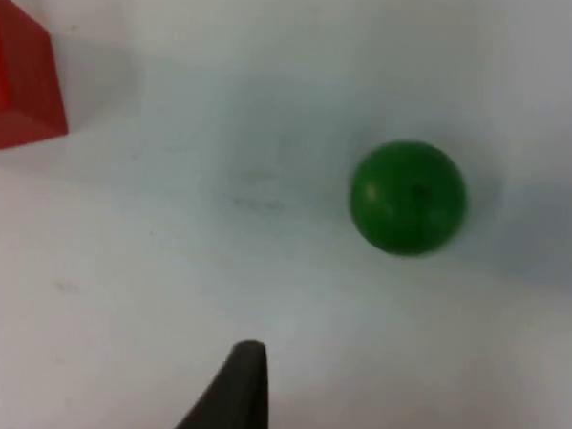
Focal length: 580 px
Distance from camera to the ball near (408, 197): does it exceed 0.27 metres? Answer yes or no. no
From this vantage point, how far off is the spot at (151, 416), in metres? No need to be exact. approx. 0.24 metres
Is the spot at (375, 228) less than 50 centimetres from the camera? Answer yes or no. yes
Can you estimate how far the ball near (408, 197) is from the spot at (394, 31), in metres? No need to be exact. approx. 0.09 metres
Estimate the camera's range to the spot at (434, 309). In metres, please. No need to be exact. approx. 0.24 metres
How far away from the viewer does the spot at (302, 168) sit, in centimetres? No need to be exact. approx. 25 centimetres
